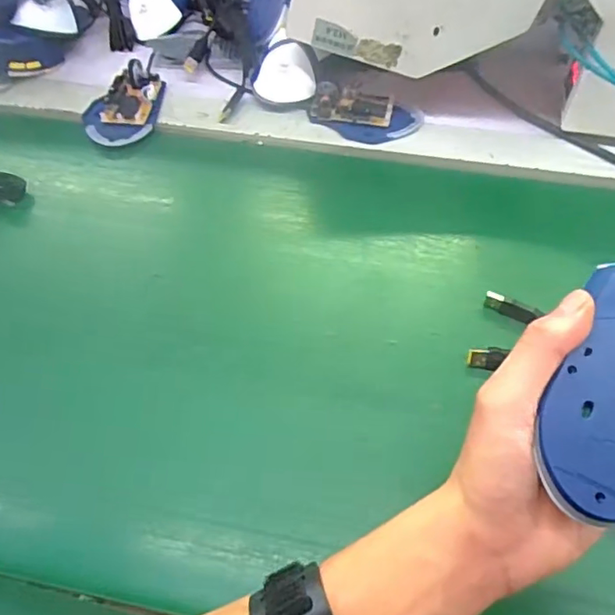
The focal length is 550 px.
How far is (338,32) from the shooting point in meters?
0.515

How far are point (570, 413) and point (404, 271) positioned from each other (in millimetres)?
229

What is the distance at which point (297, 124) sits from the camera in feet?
1.861

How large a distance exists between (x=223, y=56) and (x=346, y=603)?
58.9 cm

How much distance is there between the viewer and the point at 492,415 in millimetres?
242

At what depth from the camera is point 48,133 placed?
2.148ft

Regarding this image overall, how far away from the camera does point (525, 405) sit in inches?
9.47

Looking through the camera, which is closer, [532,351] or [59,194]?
[532,351]

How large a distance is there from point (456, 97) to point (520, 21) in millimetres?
125

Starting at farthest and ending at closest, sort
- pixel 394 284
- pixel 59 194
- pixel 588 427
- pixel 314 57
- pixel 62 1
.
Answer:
1. pixel 62 1
2. pixel 314 57
3. pixel 59 194
4. pixel 394 284
5. pixel 588 427

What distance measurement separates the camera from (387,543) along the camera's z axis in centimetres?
25.7

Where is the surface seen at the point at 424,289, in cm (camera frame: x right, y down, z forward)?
(9.4, -1.5, 44.4)

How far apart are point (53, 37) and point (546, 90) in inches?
21.99

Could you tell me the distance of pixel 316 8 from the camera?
501 millimetres

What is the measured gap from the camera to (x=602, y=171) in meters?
0.505

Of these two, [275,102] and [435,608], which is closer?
[435,608]

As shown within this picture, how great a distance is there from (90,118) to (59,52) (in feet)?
0.475

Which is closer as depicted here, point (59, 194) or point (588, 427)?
point (588, 427)

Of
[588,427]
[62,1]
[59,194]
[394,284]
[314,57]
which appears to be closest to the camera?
[588,427]

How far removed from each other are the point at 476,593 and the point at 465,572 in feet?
0.040

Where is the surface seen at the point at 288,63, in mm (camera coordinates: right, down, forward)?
(-20, -250, 566)

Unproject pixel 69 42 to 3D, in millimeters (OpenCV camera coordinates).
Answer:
(-281, -313, 653)

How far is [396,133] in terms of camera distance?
0.554 meters
